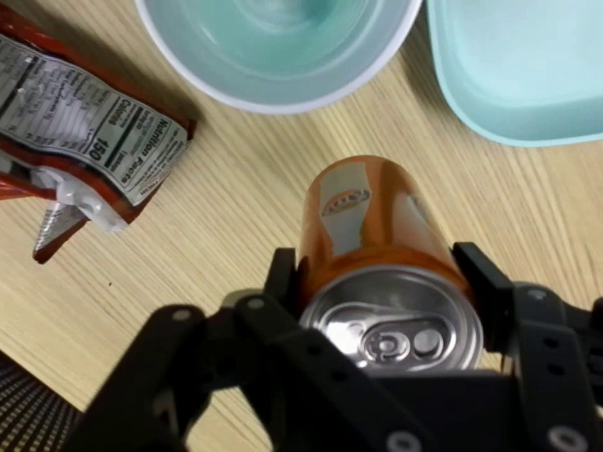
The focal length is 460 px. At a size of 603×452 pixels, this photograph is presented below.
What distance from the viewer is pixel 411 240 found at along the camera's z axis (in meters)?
0.138

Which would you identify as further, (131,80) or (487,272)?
(131,80)

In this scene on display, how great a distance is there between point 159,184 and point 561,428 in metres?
0.240

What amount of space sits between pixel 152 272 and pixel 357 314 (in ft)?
0.756

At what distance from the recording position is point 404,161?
0.294m

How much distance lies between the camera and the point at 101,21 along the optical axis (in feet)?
0.821

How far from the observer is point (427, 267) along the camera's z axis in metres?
0.129

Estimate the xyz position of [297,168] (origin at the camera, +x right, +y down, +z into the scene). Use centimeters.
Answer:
(-0.3, -3.7, 29.4)

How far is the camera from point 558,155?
296 mm

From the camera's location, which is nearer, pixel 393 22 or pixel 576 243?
pixel 393 22

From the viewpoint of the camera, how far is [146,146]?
23.8 cm

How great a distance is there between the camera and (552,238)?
0.324 m

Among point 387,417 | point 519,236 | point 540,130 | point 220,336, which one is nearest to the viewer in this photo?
point 387,417

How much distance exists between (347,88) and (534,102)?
176mm

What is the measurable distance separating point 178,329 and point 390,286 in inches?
2.31

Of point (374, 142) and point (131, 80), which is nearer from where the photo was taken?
point (131, 80)

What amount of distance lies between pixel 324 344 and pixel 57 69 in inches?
8.48

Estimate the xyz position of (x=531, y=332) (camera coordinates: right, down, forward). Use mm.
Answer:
(48, 22, 98)

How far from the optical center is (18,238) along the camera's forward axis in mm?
311

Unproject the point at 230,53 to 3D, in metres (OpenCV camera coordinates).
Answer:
(-0.029, -0.071, 0.186)

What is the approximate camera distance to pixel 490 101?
0.276 metres

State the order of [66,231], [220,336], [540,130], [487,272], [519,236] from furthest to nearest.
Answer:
[519,236] → [540,130] → [66,231] → [487,272] → [220,336]

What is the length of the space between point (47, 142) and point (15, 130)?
1.5 cm
